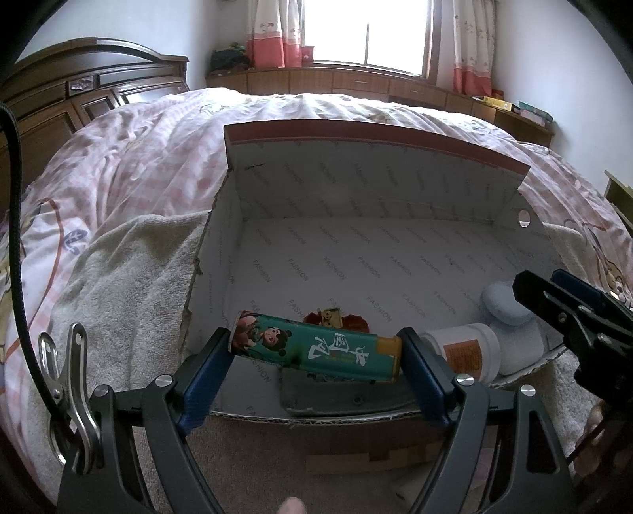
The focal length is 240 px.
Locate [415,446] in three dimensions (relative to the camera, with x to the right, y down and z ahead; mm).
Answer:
(55, 101, 100)

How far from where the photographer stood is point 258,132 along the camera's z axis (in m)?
0.148

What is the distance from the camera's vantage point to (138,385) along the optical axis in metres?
0.111

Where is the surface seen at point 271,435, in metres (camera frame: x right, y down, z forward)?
(-0.025, 0.094, 0.109)

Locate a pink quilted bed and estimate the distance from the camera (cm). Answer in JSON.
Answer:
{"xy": [139, 158], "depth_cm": 33.9}

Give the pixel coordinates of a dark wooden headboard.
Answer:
(79,95)

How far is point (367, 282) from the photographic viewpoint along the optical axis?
17.4cm

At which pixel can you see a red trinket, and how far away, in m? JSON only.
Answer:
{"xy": [336, 320], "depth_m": 0.139}

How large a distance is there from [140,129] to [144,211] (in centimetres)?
38.6

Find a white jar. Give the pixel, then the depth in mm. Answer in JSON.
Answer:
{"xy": [467, 352], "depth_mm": 100}

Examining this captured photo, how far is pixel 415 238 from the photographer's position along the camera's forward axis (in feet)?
0.671

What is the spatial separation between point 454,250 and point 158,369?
0.254m

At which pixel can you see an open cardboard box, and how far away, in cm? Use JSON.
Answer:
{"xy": [356, 190], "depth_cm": 19.5}

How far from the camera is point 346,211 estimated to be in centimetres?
21.2

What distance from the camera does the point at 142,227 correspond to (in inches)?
7.63

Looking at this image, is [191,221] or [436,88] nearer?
[191,221]

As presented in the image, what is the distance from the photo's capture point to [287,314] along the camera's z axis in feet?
0.512

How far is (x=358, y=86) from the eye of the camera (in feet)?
5.711

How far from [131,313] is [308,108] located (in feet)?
1.421

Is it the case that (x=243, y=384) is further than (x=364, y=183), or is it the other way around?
(x=364, y=183)

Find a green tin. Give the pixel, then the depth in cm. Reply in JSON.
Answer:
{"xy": [313, 348], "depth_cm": 10.1}

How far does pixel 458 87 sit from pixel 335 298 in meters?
2.933

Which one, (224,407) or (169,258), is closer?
(224,407)
